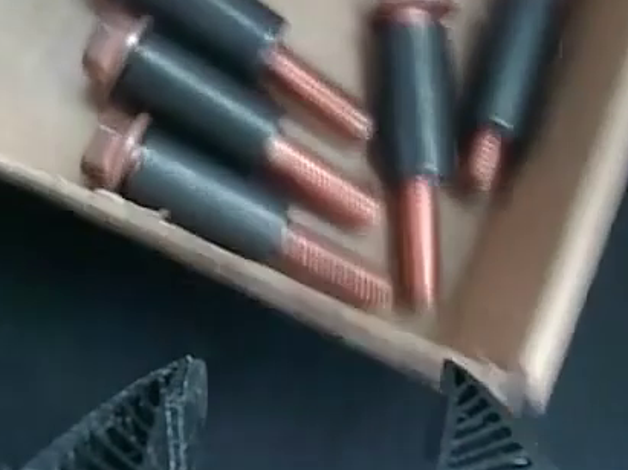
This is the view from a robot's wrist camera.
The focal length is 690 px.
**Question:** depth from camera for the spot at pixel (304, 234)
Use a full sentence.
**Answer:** Measured from the camera, the spot at pixel (304, 234) is 17.6 centimetres away.

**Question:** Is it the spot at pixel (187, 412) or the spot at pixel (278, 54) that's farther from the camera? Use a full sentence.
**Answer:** Out of the spot at pixel (187, 412) and the spot at pixel (278, 54), the one further from the camera is the spot at pixel (278, 54).

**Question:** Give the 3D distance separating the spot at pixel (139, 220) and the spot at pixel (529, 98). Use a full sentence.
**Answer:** The real-world distance between the spot at pixel (139, 220) and the spot at pixel (529, 98) is approximately 11.2 centimetres.

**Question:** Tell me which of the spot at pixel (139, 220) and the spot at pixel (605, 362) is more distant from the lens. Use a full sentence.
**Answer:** Depth comparison of the spot at pixel (139, 220) and the spot at pixel (605, 362): the farther is the spot at pixel (605, 362).

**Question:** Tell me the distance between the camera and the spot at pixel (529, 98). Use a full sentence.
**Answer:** The spot at pixel (529, 98) lies at roughly 19.6 centimetres from the camera.

